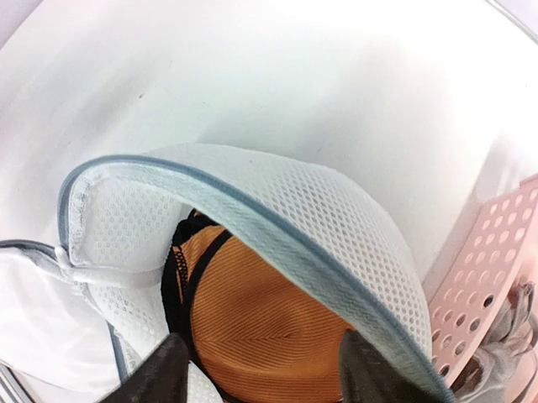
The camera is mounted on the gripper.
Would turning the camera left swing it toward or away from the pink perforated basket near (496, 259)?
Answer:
away from
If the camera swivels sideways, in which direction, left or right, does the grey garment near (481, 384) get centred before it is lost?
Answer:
right
